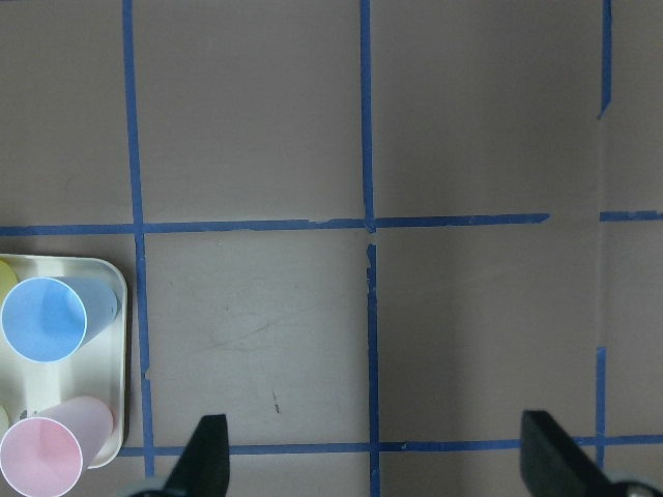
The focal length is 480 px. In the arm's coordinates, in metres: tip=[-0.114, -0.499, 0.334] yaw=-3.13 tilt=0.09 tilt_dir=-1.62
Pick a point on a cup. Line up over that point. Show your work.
Cup: pixel (52, 316)
Going straight down, the gripper lands at: (347, 298)
Gap right in the picture ≈ -0.293 m
Gap up in the picture ≈ -0.007 m
Picture right, in the arm's axes = (cos(yaw), sin(yaw)) = (cos(-3.13), sin(-3.13)) = (-1.000, -0.012)
Picture up, in the arm's axes = (-sin(yaw), cos(yaw)) = (0.012, -1.000)
Move = gap right * picture right + gap up * picture up = -0.293 * (-1.000, -0.012) + (-0.007) * (0.012, -1.000) = (0.293, 0.011) m
New position = tip + move = (-0.114, -0.499) + (0.293, 0.011) = (0.179, -0.488) m
Distance to move = sqrt(0.293^2 + 0.011^2) = 0.293 m
Lined up before the move (within 0.02 m)? 0.293 >= 0.02, so no
